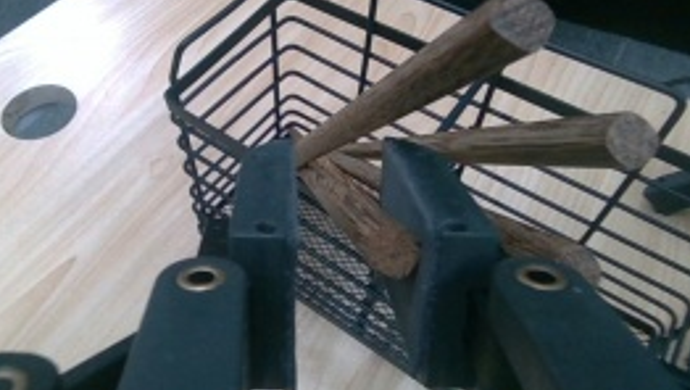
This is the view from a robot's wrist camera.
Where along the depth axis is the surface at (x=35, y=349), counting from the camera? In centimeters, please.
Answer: ~27.0 cm.
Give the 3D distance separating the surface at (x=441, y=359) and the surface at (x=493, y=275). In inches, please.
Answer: ~0.6 in.
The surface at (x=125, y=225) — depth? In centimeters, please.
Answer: ~31.3 cm.
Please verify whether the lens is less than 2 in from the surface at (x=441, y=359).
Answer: No.
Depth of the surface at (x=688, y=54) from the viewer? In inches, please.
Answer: ~48.0 in.
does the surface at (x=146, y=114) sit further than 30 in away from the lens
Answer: No.
